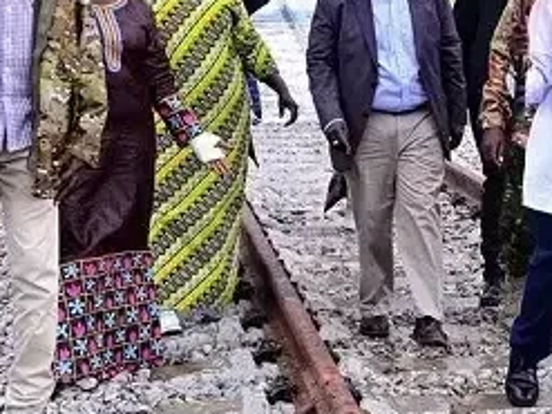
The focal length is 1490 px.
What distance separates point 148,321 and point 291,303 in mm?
710

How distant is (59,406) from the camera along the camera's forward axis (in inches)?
222

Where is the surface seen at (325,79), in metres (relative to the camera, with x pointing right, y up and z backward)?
(0.21, 0.55, -6.49)

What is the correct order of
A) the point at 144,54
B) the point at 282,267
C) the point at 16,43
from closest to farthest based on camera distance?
the point at 16,43 < the point at 144,54 < the point at 282,267

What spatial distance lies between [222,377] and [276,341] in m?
0.47

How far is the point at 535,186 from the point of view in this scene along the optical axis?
5.37 meters

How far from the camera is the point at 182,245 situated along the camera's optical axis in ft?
22.4

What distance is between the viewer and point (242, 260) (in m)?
8.02

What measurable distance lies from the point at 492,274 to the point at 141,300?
2025mm

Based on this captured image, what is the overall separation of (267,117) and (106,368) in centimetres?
1036

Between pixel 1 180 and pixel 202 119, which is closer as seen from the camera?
pixel 1 180

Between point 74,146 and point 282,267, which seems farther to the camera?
point 282,267

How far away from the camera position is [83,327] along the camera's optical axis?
600cm

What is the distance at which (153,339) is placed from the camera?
6208 millimetres

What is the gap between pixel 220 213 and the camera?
22.5ft

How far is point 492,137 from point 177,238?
5.44 feet

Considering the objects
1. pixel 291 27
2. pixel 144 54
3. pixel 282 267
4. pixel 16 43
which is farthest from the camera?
pixel 291 27

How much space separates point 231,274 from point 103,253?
1.10 metres

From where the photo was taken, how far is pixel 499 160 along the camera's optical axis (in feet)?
19.4

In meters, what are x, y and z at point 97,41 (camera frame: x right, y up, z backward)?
(-0.61, 0.57, -5.13)

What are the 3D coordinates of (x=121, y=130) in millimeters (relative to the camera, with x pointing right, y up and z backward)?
(-621, 308, -6068)

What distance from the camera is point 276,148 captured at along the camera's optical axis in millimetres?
13456

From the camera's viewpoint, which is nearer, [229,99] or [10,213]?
[10,213]
